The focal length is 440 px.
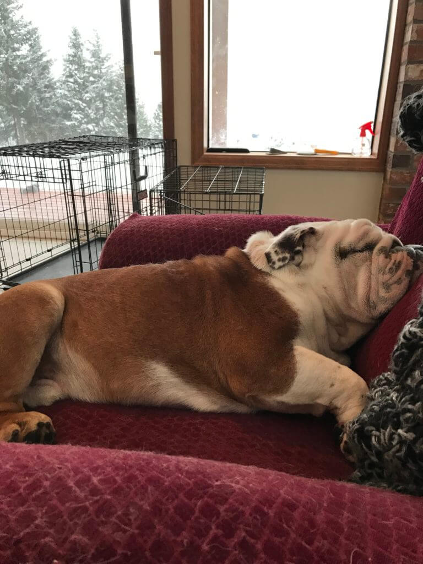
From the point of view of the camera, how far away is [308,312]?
1206 millimetres

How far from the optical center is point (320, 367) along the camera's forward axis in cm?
108

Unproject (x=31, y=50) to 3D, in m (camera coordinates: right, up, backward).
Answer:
(-1.50, 1.93, -3.66)

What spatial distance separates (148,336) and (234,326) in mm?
242

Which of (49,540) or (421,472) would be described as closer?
(49,540)

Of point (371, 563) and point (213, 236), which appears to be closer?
point (371, 563)

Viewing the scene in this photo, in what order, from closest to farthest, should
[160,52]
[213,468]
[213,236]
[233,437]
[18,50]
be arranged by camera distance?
1. [213,468]
2. [233,437]
3. [213,236]
4. [160,52]
5. [18,50]

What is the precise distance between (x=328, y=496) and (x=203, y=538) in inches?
6.7

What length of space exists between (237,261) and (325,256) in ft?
0.86

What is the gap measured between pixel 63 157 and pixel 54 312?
1.33 m

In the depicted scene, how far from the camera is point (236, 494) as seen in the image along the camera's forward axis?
528 millimetres

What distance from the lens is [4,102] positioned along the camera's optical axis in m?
3.82

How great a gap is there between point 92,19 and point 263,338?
3.35m

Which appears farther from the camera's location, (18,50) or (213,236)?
(18,50)

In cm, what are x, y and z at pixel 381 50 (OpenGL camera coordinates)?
(116, 157, -298)

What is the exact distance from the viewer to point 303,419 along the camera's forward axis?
1.11 meters

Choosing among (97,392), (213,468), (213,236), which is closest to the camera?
(213,468)

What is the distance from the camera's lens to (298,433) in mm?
1038

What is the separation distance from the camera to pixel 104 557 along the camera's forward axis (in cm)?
46

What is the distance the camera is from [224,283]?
1.26 meters

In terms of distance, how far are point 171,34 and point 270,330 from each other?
2.58 m

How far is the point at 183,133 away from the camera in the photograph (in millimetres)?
3182

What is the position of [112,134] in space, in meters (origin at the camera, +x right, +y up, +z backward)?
(-0.84, 1.24, -3.70)
